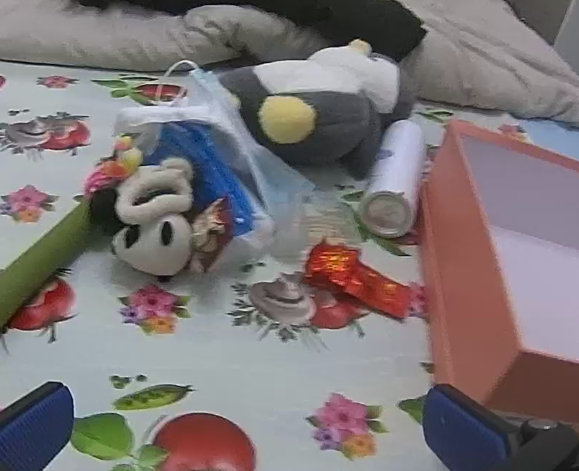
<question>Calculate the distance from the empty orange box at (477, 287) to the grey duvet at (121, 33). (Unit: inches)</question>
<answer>24.6 inches</answer>
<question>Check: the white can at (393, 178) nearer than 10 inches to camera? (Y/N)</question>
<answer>N</answer>
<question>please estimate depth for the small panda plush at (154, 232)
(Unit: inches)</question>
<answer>16.4 inches</answer>
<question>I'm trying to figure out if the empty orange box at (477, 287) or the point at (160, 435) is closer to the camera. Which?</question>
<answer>The point at (160, 435)</answer>
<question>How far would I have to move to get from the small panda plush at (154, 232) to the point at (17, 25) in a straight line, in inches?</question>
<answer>21.0 inches</answer>
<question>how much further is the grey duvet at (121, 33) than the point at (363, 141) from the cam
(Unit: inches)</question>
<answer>4.1 inches</answer>
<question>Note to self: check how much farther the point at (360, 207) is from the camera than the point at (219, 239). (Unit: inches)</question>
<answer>5.4 inches</answer>
